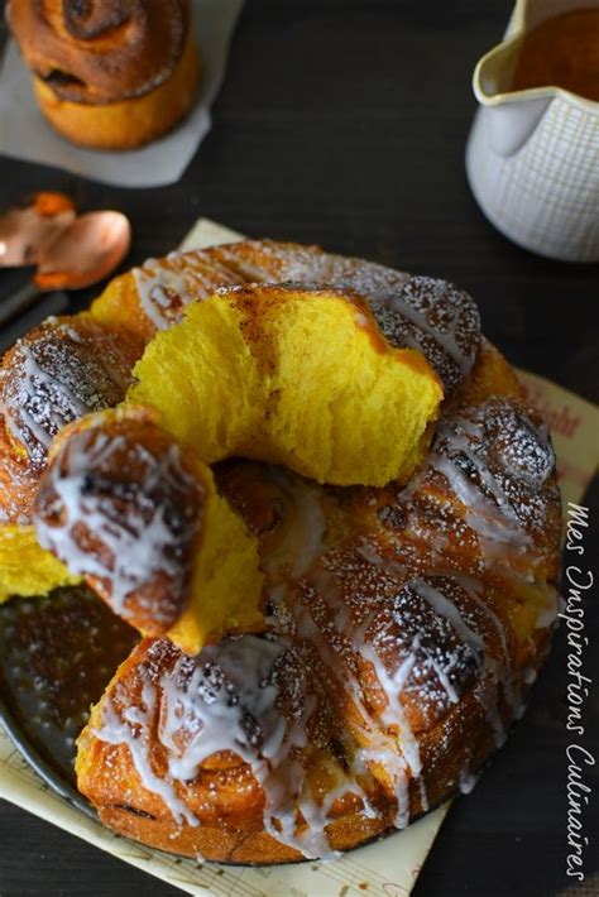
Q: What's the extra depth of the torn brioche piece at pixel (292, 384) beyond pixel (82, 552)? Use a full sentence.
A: From the camera, the torn brioche piece at pixel (292, 384) is more distant than pixel (82, 552) by 9.5 cm.
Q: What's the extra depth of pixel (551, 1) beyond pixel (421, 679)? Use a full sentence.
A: From the camera, pixel (551, 1) is more distant than pixel (421, 679) by 12.8 cm.
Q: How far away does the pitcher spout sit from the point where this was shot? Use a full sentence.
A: The photo places the pitcher spout at a depth of 73.5 cm.
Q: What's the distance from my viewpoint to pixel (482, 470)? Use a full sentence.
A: From where the picture was taken, pixel (482, 470) is about 68.5 cm away.
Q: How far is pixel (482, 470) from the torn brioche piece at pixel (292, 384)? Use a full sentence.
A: Pixel (482, 470) and the torn brioche piece at pixel (292, 384) are 9.0 cm apart.
